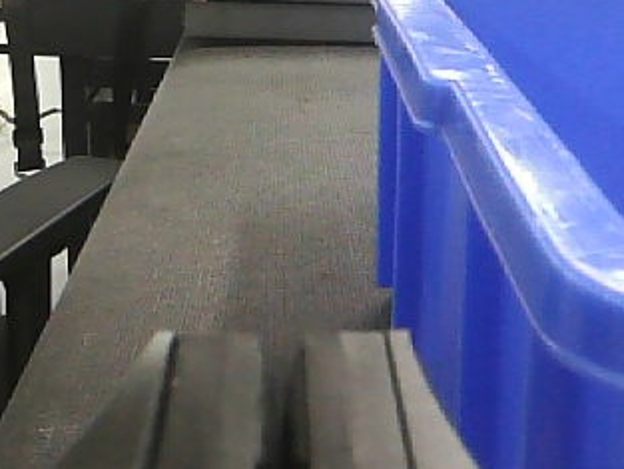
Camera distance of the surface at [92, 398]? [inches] Roughly 16.8 inches.
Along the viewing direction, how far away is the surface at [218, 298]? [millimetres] Roughly 509 millimetres.
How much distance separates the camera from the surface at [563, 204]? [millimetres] Roughly 189 millimetres.
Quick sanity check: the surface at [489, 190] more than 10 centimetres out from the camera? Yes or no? Yes.
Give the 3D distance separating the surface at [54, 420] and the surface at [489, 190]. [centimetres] Roughly 26.8 centimetres.
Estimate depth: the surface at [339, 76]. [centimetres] Roughly 89.0 centimetres.
